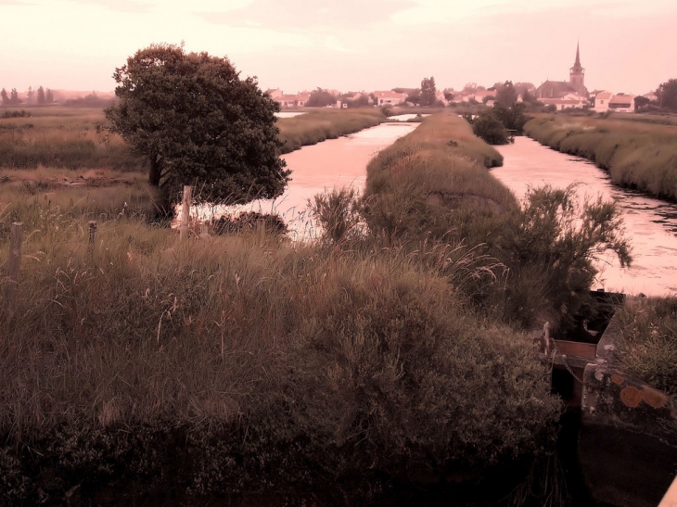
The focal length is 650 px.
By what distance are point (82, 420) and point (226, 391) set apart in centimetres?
123

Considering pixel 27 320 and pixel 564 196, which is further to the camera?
pixel 564 196

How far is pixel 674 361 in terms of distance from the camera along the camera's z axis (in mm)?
5684

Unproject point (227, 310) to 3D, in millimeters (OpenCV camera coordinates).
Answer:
(-1015, 527, 5918)

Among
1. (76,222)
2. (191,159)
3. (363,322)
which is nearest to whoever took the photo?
(363,322)

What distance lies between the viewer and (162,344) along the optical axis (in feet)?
18.6

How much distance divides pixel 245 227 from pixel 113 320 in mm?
2665

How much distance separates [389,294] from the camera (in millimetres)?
5453

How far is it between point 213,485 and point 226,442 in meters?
0.35

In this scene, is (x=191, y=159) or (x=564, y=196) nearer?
(x=564, y=196)

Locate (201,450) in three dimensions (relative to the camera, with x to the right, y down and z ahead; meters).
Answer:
(-1.15, 1.65, 5.41)

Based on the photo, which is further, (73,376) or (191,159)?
(191,159)

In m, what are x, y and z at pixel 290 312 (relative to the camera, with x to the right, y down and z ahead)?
(-0.45, 0.56, 6.14)

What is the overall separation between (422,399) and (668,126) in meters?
39.9

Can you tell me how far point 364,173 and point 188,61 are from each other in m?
9.58

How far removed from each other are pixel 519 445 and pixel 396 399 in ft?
4.51

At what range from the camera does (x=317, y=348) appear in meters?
5.40

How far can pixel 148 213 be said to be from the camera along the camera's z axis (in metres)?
15.6

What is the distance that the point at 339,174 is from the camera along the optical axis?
24.6m

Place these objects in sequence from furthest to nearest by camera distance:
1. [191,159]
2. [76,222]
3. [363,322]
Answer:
[191,159], [76,222], [363,322]

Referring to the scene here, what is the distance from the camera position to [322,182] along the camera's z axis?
2261 cm

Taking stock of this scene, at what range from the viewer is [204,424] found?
18.0 ft

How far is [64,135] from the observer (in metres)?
23.9
